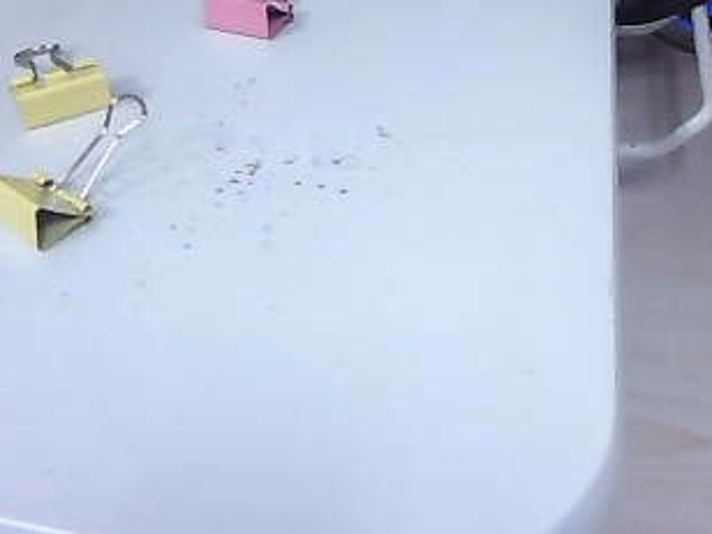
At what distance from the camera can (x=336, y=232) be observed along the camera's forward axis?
0.859ft

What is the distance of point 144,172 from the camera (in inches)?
11.46

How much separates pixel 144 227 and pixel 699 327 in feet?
0.528

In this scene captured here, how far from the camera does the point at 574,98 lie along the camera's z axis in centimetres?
29.9

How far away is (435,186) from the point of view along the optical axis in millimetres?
273

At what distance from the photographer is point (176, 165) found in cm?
29.3

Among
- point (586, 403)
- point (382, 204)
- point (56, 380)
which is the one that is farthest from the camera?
point (382, 204)

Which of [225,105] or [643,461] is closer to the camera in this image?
[643,461]

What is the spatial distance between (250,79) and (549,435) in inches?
6.47

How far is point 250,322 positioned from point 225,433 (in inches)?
1.28

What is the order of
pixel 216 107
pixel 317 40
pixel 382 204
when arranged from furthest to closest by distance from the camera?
1. pixel 317 40
2. pixel 216 107
3. pixel 382 204

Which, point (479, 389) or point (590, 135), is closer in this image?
point (479, 389)

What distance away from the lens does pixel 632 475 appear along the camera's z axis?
0.880ft

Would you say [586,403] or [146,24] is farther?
[146,24]

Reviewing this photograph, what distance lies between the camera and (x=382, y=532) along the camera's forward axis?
0.636 ft

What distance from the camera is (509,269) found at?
0.804ft

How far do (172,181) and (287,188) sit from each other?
0.032 metres

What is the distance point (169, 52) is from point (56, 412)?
0.154m

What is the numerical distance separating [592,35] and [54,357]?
18.9 cm

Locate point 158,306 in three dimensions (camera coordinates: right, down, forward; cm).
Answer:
(-4.5, 0.9, 24.8)

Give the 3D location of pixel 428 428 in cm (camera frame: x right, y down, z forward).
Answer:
(1.5, 3.2, 21.1)

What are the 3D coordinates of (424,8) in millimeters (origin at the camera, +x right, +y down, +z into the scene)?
(23, -87, 350)

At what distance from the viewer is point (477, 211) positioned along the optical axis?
0.262 meters
